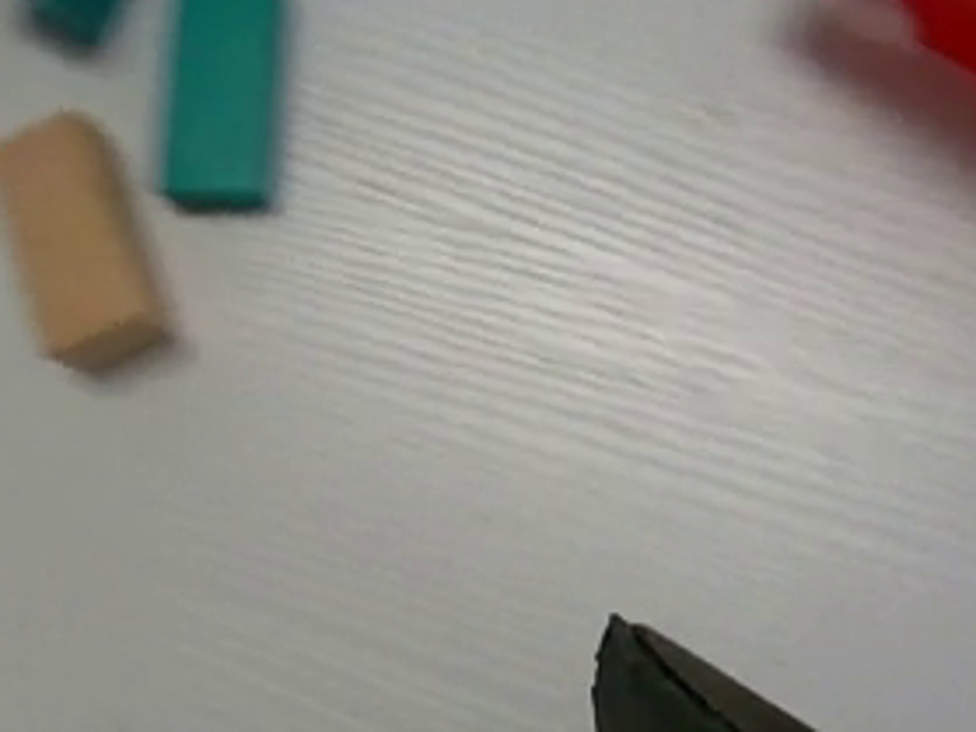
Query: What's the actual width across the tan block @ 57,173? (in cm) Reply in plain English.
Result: Width-wise, the tan block @ 57,173 comes in at 2.6 centimetres.
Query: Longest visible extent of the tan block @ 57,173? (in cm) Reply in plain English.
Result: Measured along its longest side, the tan block @ 57,173 is about 5.5 centimetres.
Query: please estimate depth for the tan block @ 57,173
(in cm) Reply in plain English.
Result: Along the camera's viewing axis, the tan block @ 57,173 is 29.6 centimetres out.
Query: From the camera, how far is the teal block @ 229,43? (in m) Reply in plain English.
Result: The range from the camera to the teal block @ 229,43 is 0.301 metres.
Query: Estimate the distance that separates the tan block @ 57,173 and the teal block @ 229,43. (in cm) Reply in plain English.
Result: The vector from the tan block @ 57,173 to the teal block @ 229,43 has a length of 4.7 centimetres.
